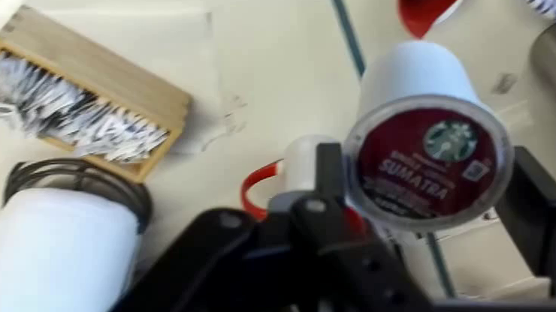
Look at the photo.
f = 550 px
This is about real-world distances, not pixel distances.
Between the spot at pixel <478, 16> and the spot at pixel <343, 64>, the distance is 0.142 meters.
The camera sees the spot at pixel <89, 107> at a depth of 0.528 meters.
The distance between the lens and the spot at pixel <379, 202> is 0.164 meters.
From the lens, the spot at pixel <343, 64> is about 0.563 meters away.
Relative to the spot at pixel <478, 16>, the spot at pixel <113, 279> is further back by 0.080 meters.
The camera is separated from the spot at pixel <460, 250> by 0.681 meters.
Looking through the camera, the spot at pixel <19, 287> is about 0.542 meters away.
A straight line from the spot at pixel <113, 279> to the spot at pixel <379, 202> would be 0.500 meters long.
